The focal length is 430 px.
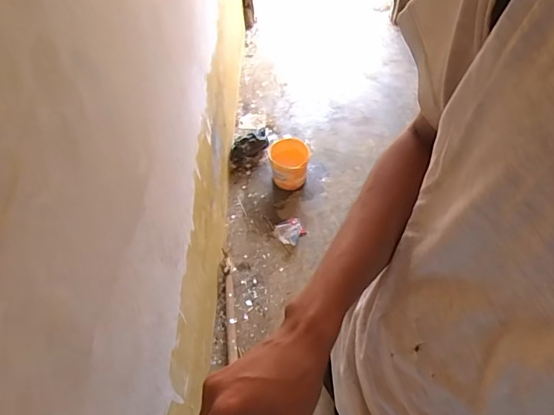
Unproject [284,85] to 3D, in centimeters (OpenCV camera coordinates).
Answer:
(3.7, -56.9, 200.2)

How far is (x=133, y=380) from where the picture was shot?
0.76 meters

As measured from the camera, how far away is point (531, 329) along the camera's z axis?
0.25m

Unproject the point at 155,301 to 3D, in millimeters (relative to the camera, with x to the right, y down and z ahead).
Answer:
(-234, 181, 826)

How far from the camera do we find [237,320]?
1447mm

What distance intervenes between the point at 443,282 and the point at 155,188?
639mm

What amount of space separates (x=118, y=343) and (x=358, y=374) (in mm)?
424

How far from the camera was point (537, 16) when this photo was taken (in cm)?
21.5

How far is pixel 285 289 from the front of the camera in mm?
1510

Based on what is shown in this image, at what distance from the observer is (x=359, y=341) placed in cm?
42.8

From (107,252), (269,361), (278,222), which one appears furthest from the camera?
(278,222)

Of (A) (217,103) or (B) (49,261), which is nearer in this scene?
(B) (49,261)

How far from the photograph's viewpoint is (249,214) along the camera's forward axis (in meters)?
1.68

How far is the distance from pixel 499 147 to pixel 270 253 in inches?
53.47

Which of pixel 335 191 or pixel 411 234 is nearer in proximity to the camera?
pixel 411 234

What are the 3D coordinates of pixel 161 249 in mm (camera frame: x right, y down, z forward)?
(-233, 85, 870)

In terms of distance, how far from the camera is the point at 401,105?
186.1 cm

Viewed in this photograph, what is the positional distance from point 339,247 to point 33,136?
0.33 m

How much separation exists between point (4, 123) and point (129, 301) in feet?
1.28

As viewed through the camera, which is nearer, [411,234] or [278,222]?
[411,234]

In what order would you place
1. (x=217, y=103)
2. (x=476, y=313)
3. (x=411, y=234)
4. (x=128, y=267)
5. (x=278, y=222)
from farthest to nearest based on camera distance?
(x=278, y=222) → (x=217, y=103) → (x=128, y=267) → (x=411, y=234) → (x=476, y=313)

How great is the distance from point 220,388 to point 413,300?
0.17m

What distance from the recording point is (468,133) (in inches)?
10.82
